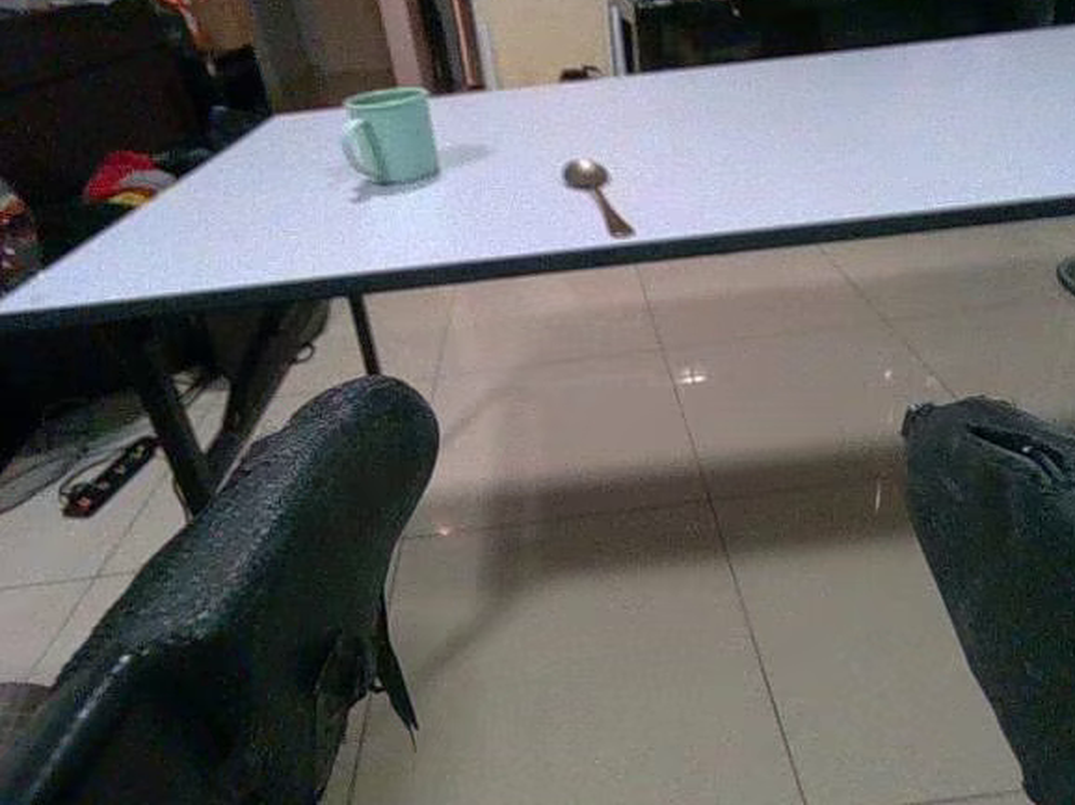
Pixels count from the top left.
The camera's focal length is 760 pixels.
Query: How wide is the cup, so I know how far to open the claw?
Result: around 0.077 metres
